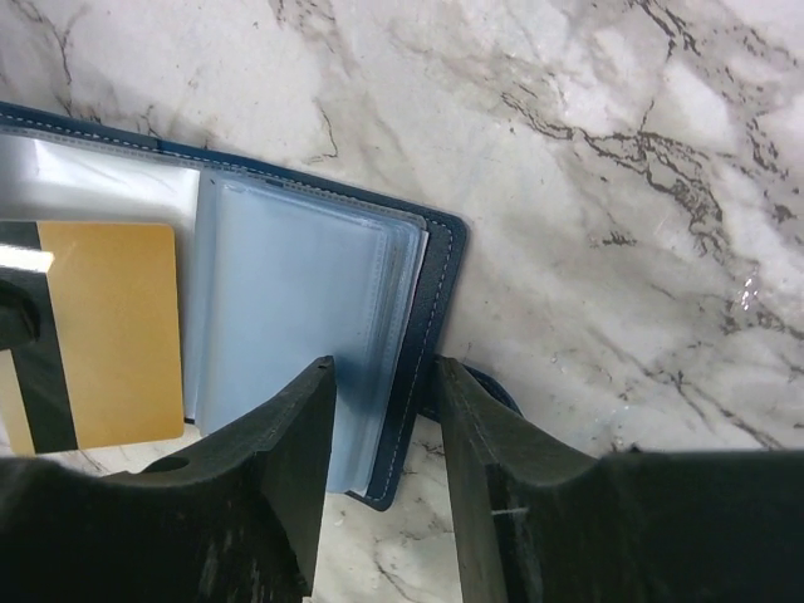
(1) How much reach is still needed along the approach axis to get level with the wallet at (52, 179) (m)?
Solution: In the pointing direction, the distance still to close between the jaws and the wallet at (52, 179) is 0.046 m.
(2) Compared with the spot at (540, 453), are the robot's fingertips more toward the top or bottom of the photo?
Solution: The robot's fingertips are nearer the top of the photo than the spot at (540, 453).
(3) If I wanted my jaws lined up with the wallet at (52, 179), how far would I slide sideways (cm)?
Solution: In the left-right direction, the wallet at (52, 179) is displaced from the claw by 10.3 cm left.
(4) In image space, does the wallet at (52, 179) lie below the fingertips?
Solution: No.
